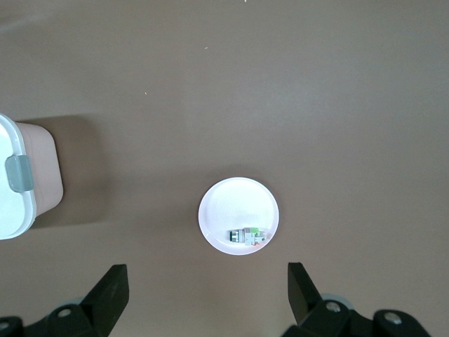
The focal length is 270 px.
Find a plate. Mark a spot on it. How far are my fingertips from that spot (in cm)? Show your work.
Where the fingertips would meet: at (208, 268), depth: about 16.4 cm
Plate: at (237, 203), depth: about 63.1 cm
Forward = object depth - fingertip depth = 63.1 - 16.4 = 46.7 cm
Right of the fingertips: about 3.7 cm
Down from the fingertips: about 1.8 cm
Distance = sqrt(forward^2 + right^2 + down^2) = sqrt(46.7^2 + 3.7^2 + 1.8^2) = 46.9 cm
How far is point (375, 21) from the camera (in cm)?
57.3
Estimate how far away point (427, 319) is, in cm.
66.0
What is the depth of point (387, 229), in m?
0.633
